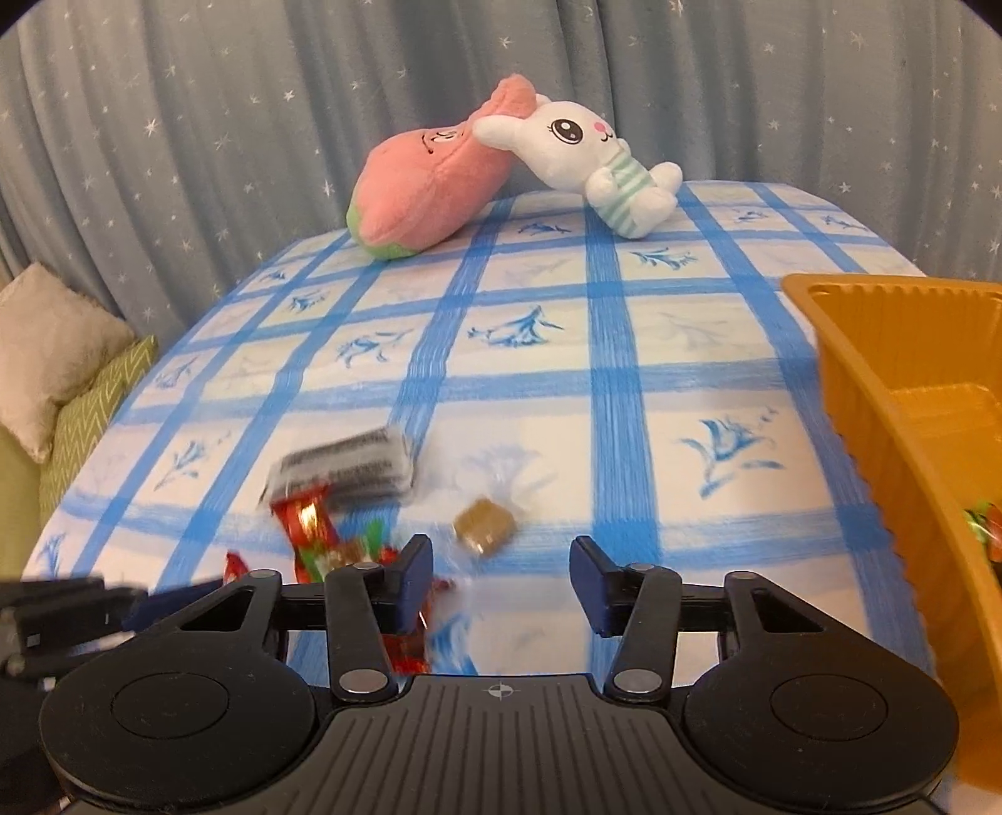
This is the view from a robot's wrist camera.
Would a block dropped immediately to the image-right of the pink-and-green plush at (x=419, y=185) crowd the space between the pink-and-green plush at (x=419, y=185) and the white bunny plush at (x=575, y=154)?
Yes
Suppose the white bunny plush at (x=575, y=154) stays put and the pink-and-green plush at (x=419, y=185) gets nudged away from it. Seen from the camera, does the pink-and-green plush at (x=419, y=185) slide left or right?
Left
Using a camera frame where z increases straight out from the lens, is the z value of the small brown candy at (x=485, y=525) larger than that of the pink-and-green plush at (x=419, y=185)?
No
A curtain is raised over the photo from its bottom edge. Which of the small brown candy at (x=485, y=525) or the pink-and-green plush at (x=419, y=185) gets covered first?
The small brown candy
